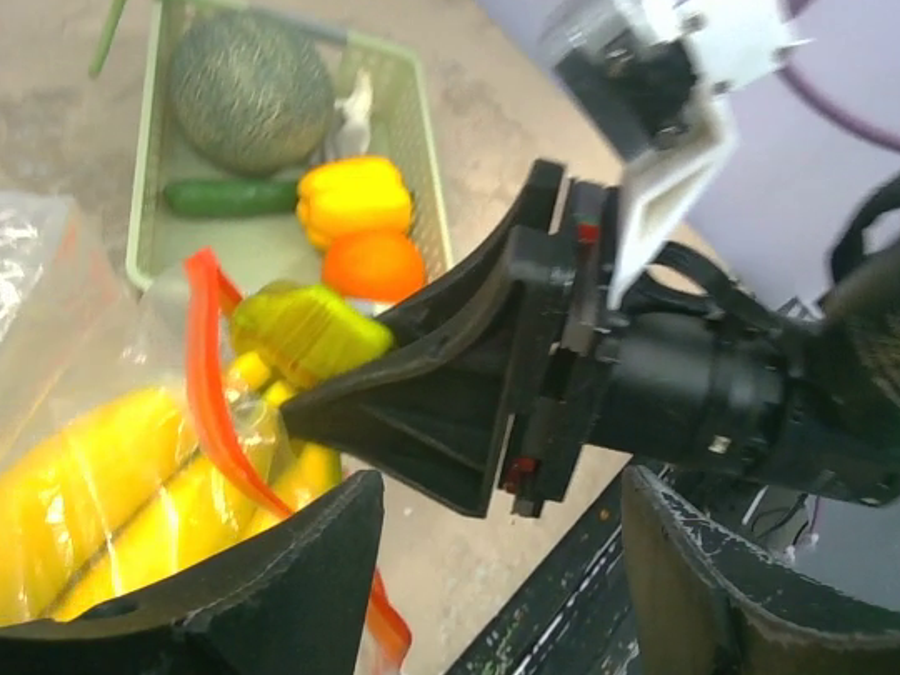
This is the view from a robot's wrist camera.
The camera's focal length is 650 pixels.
### For the netted melon at pixel (252, 94), what's the left/right correction for the gripper in mm? A rough figure will do. Write numbers in words.
Left: one hundred eighty-nine millimetres.

### Would the pale green basket at pixel (259, 249) remain out ahead of the end effector after it moves 400 millimetres forward? Yes or no?
No.

### What's the left-right separation from the fingertips to the cucumber at pixel (189, 197) in mm? A rough figure will do. Write numbers in words.
Left: two hundred forty-seven millimetres.

### Fingertips to the orange at pixel (370, 265): how far in mm? A rough figure will do. Write numbers in words.
Three hundred fifty-six millimetres.

### Relative to my gripper, is the pale green basket at pixel (259, 249) on the left or the right?
Left.

### On which side, left or right, of the fingers is the yellow pepper at pixel (349, 197)?
Left.

### camera to the yellow pepper at pixel (349, 197) distance pls
[mm] A rough figure will do. Write numbers in words.
Four hundred ninety-seven millimetres.

### How far past the fingertips, in the pointing direction, is the cucumber at pixel (189, 197) in mm? A rough figure will do. Write numbers in words.
Three hundred thirty-six millimetres.

